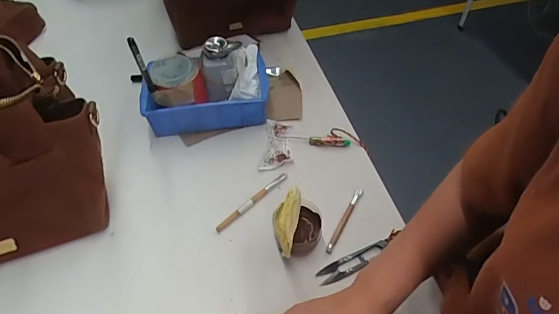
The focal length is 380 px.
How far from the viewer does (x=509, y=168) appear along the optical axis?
27.7cm

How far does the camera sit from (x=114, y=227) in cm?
54.7

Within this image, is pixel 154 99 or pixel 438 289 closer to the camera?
pixel 438 289

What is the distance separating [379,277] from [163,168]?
1.260 feet

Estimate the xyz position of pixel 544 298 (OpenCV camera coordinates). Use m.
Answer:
(0.148, 0.079, 0.201)

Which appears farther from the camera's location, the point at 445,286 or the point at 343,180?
the point at 343,180

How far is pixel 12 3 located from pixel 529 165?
1.017 m

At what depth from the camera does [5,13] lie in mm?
838

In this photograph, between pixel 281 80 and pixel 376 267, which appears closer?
pixel 376 267

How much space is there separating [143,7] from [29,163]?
2.183 feet

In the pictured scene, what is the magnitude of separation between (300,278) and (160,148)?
12.29 inches

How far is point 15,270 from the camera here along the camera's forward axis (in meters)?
0.505

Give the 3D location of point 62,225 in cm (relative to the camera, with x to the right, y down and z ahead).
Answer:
(-27.2, 8.6, 50.8)

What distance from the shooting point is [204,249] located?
0.519 meters

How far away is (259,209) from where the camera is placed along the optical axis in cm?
55.0

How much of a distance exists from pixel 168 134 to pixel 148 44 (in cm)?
50.3

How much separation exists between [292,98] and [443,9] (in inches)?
91.19

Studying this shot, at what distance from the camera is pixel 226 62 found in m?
0.622

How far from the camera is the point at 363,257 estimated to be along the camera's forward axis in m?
0.491

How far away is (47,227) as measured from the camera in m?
0.505

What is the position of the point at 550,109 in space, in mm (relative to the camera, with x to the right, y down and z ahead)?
(172, -30, 223)

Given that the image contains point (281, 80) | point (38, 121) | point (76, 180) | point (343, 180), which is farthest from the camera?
point (281, 80)

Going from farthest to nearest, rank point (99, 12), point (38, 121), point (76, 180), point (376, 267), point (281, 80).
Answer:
point (99, 12) > point (281, 80) > point (76, 180) > point (38, 121) > point (376, 267)
